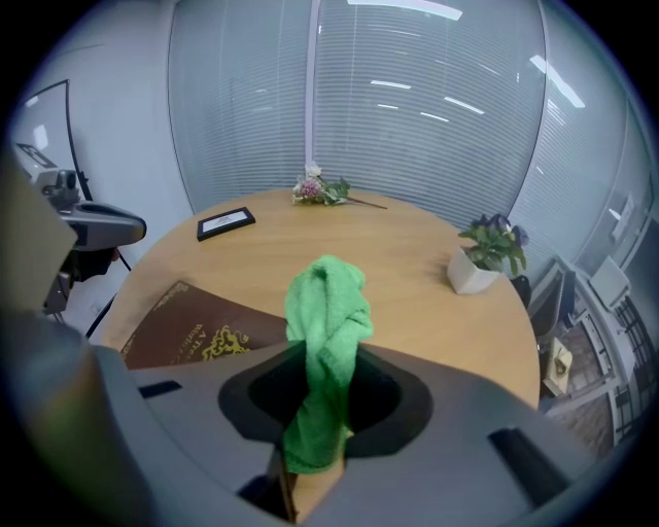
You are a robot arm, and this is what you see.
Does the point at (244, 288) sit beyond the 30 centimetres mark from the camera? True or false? false
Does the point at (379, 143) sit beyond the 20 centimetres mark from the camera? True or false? true
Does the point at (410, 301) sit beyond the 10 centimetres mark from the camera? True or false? true
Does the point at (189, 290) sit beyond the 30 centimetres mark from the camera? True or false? false
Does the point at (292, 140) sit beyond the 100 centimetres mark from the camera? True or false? false
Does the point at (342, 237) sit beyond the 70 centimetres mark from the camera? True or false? false
